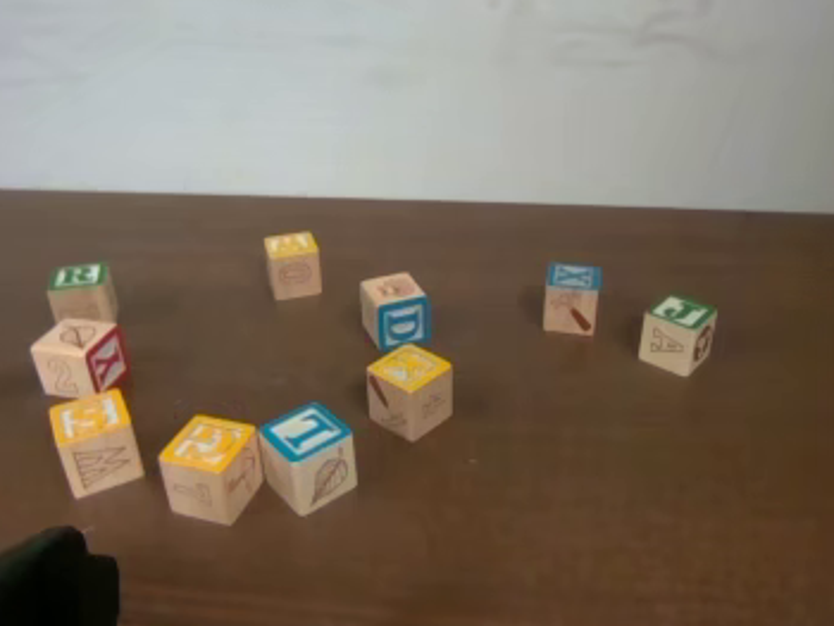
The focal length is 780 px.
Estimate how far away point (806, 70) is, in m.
0.58
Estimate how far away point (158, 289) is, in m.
0.51
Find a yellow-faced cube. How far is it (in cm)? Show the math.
Pixel: (408, 374)
Edge pixels: (409, 346), (409, 439)
Span in pixels = 439 - 346 = 93 px
Real span ≈ 4.6 cm
Distance from the camera = focal length · real span / span in pixels = 780 · 4.6 / 93 = 38.6 cm
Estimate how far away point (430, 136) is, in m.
0.61
